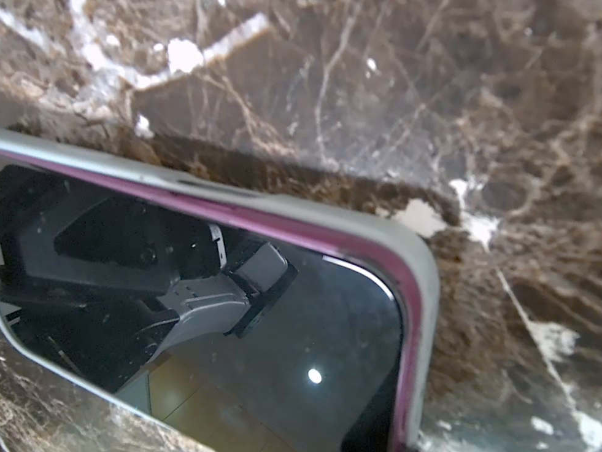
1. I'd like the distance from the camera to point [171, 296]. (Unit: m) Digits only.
0.116
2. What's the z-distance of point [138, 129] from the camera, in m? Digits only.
0.116
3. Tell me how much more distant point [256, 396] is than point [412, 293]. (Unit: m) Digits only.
0.033
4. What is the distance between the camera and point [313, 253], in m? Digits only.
0.085
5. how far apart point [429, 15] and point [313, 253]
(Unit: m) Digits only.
0.047
